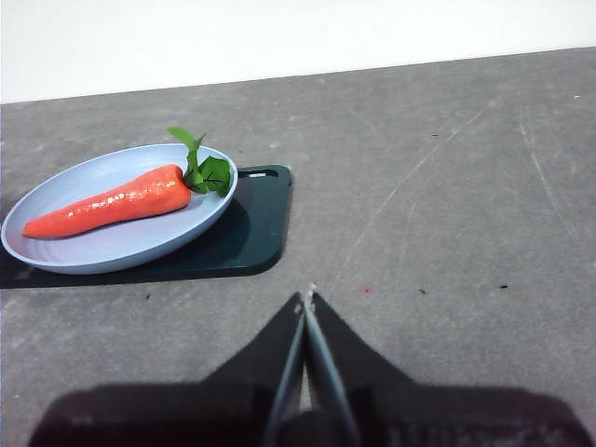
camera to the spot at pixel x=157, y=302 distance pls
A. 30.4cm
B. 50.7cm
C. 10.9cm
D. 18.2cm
A. 30.4cm
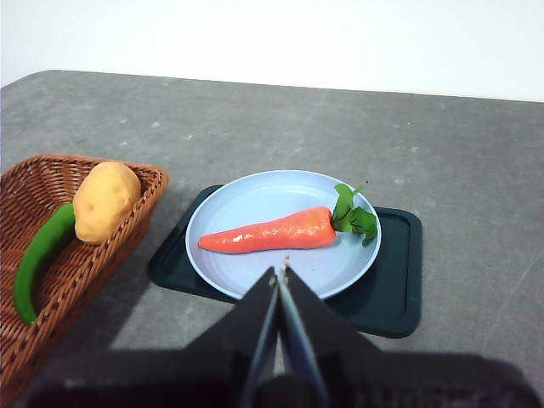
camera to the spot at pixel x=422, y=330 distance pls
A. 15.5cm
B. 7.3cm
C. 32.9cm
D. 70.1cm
C. 32.9cm
